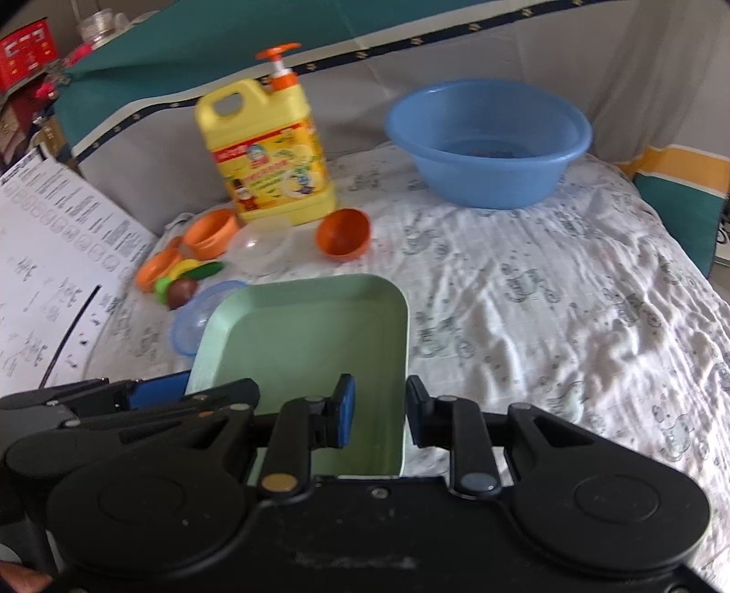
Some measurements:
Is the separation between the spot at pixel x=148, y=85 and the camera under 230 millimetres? no
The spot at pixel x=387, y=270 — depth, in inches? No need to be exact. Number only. 15
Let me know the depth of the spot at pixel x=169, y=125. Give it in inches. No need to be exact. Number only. 20
